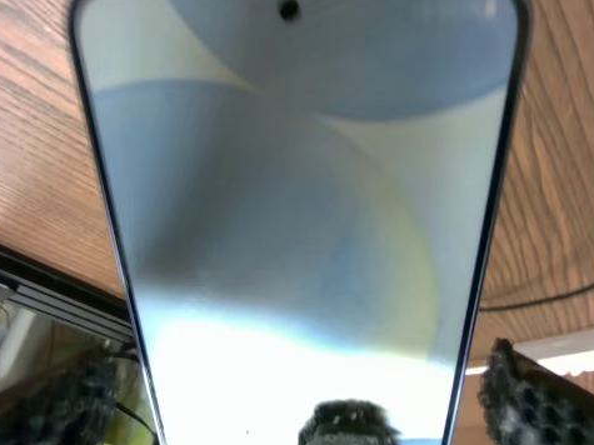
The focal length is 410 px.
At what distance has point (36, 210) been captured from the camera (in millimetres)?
289

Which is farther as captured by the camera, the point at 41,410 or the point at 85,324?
the point at 85,324

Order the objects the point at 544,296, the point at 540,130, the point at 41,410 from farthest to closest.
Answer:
the point at 544,296
the point at 540,130
the point at 41,410

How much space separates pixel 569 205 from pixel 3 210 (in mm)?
385

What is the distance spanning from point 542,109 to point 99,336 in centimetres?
41.8

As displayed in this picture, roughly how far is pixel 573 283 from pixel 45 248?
432 mm

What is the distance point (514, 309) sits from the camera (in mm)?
372

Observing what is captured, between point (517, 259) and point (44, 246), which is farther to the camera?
point (44, 246)

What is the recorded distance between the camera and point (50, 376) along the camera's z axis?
0.246 ft

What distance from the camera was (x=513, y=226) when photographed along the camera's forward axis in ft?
0.898

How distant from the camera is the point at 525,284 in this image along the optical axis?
1.100 ft

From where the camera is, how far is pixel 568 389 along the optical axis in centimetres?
7.1

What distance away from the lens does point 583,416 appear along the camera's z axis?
0.065 meters

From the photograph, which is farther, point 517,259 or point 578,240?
point 517,259

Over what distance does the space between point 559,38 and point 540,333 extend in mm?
343

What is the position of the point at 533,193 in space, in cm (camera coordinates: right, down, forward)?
(14.5, -1.8, 24.5)

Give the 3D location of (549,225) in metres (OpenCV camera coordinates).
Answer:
(0.172, 0.002, 0.270)

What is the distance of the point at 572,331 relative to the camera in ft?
1.331

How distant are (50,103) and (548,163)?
0.272 meters

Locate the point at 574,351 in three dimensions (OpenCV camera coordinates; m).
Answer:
(0.279, 0.130, 0.398)

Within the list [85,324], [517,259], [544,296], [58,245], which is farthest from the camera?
[85,324]

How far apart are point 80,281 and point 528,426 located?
1.244ft

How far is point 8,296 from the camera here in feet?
1.125
